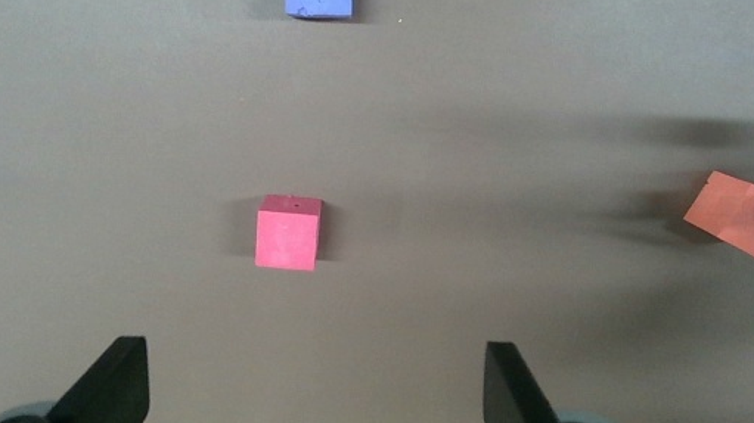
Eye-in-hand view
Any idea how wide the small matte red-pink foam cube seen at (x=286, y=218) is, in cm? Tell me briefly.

Somewhere near 6.0 centimeters.

